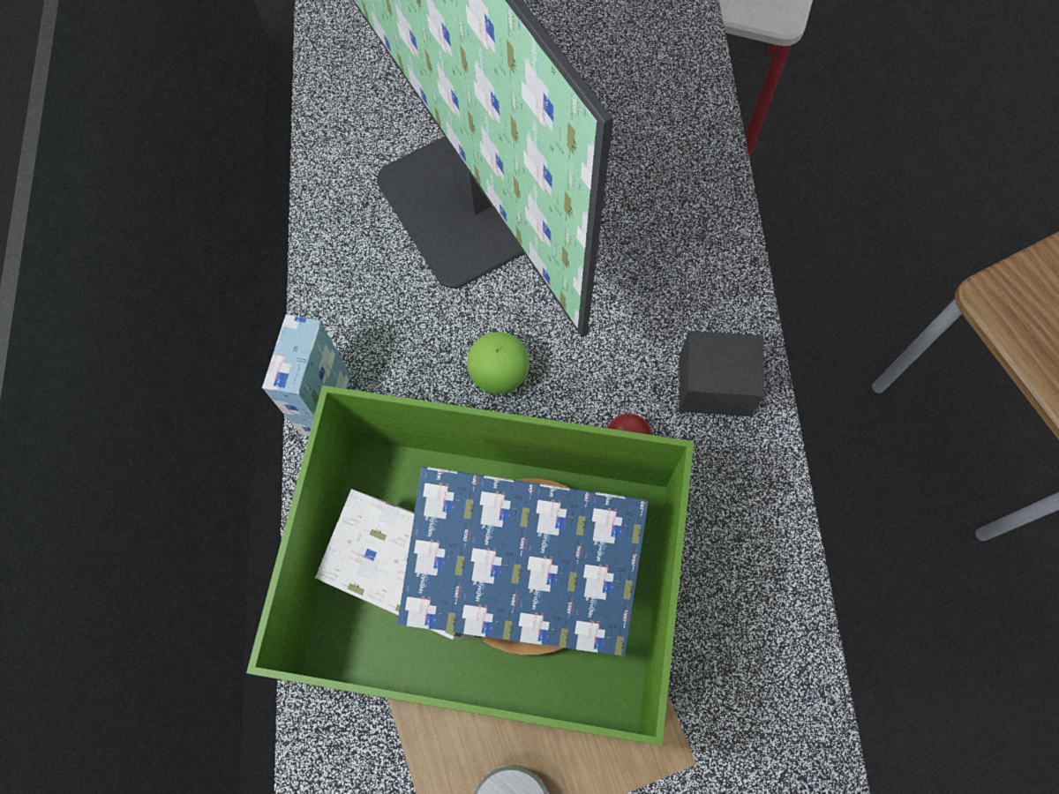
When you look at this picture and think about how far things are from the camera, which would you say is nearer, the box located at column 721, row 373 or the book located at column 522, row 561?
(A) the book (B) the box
A
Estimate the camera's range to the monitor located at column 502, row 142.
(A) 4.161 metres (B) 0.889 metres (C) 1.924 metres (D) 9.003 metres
B
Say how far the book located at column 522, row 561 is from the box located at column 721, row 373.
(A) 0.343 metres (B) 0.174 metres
A
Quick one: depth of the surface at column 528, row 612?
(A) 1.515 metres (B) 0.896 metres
B
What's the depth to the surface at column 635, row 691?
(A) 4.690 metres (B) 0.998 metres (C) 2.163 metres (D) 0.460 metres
B
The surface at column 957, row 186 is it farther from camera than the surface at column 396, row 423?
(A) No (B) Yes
B
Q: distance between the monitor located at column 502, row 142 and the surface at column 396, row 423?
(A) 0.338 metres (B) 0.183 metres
A
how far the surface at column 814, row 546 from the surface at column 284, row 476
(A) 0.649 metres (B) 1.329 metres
A
